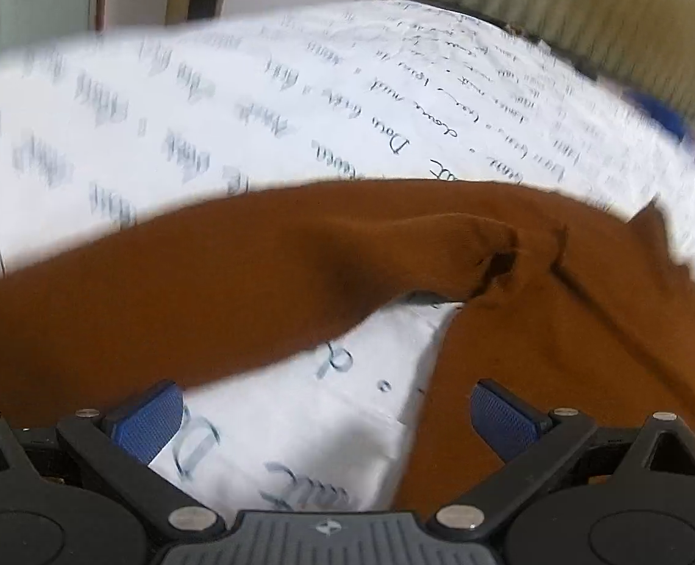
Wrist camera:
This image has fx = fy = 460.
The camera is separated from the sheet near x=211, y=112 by 11.3 inches.
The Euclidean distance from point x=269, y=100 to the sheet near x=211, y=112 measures 2.0 inches.
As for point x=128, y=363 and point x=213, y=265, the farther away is point x=213, y=265.
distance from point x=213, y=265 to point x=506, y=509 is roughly 6.7 inches
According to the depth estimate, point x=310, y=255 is 8.8 inches from the camera.
